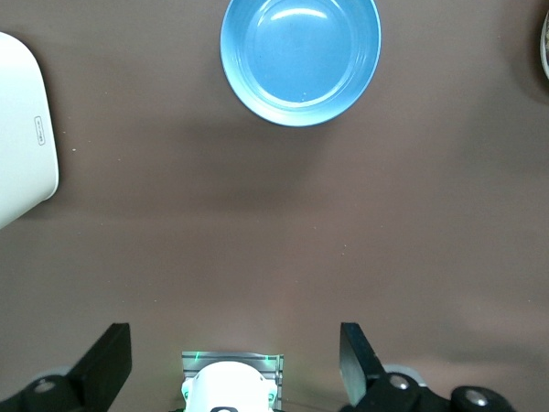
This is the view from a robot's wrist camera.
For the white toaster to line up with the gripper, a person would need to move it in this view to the right.
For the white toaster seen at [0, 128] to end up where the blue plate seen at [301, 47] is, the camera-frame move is 13 inches to the right, 5 inches up and 3 inches forward.
